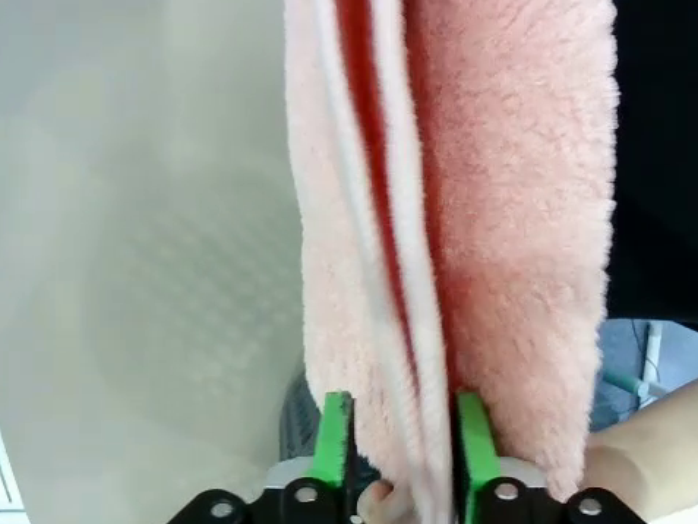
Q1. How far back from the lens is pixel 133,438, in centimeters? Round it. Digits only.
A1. 50

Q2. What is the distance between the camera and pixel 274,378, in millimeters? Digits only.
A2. 529

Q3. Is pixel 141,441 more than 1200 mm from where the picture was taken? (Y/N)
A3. N

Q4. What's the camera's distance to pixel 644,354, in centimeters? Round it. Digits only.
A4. 178

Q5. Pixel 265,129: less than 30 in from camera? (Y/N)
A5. Y

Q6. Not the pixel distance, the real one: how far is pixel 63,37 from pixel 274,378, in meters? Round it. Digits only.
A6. 0.41

